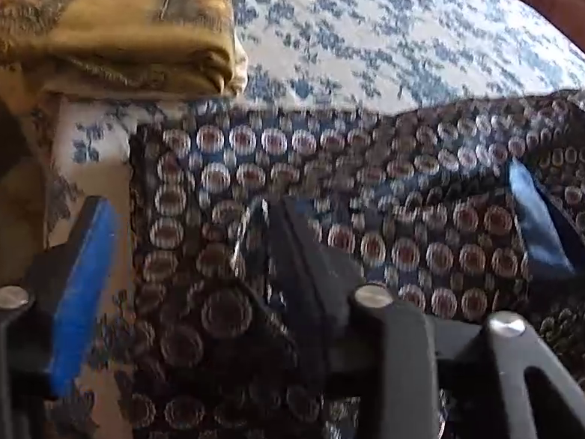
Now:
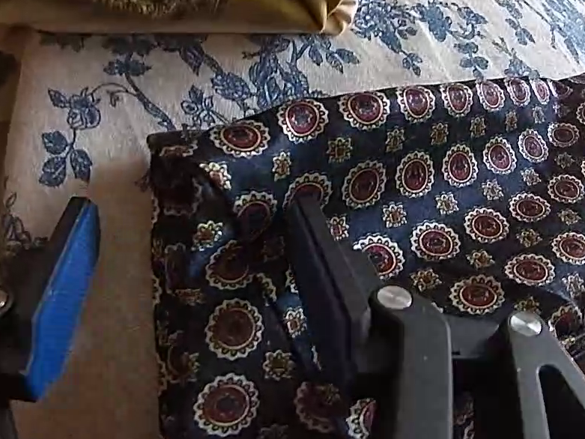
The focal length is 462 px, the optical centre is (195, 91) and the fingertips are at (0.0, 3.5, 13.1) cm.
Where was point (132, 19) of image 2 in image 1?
[119, 89]
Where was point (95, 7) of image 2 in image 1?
[100, 82]
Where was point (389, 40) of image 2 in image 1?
[267, 100]
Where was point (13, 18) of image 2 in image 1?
[56, 87]
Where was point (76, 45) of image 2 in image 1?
[88, 104]
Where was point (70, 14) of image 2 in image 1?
[85, 87]
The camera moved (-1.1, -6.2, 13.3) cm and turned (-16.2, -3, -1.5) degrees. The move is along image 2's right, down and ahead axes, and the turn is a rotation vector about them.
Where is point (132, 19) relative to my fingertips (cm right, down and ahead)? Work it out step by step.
Same point in image 1: (119, 89)
Lens distortion: small
Corrected for the turn = (119, 89) rotated by (16.2, 3, 1.5) degrees = (143, -47)
Shift in y = -47 − 19 = -66 px
Pixels from centre = -47 − 91 = -138 px
Depth = (focal length × move down − pixels from centre × move ahead) / shift = (462 × (-6.2) − (-138) × 13.3) / (-66) = (-2864.4 − (-1835.4)) / (-66) = -1029 / (-66) = 15.6 cm
Right of the camera = (x − centre x) × depth / focal length = (132 − 195) × 15.6 / 462 = -2.1 cm
Down from the camera = (y − centre y) × depth / focal length = (19 − 91) × 15.6 / 462 = -2.4 cm
Offset = (right, down, depth) − fingertips = (-2.1, -2.4, 15.6) − (0.0, 3.5, 13.1) = (-2.1, -5.9, 2.5) cm
If I closed now, would that point be between the fingertips? no
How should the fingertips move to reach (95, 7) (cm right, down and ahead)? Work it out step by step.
Same point in image 1: (100, 82)
Lens distortion: small
Corrected for the turn = (100, 82) rotated by (16.2, 3, 1.5) degrees = (123, -55)
Shift in y = -55 − 7 = -62 px
Pixels from centre = -55 − 91 = -146 px
Depth = (focal length × move down − pixels from centre × move ahead) / shift = (462 × (-6.2) − (-146) × 13.3) / (-62) = (-2864.4 − (-1941.8)) / (-62) = -922.6 / (-62) = 14.9 cm
Right of the camera = (x − centre x) × depth / focal length = (95 − 195) × 14.9 / 462 = -3.2 cm
Down from the camera = (y − centre y) × depth / focal length = (7 − 91) × 14.9 / 462 = -2.7 cm
Offset = (right, down, depth) − fingertips = (-3.2, -2.7, 14.9) − (0.0, 3.5, 13.1) = (-3.2, -6.2, 1.8) cm
If I closed now, would that point be between the fingertips? no
